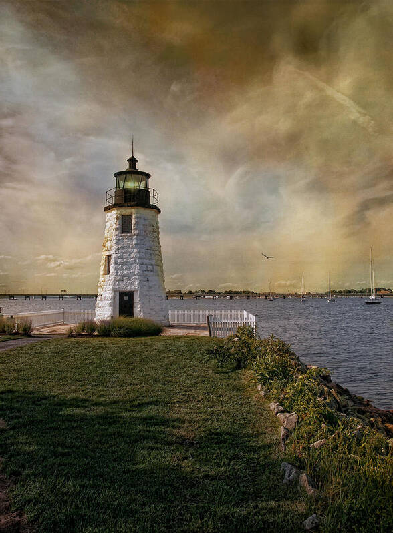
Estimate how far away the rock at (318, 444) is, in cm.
543.8
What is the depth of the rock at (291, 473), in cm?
486.1
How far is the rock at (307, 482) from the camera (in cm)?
462.3
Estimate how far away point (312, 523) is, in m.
3.97
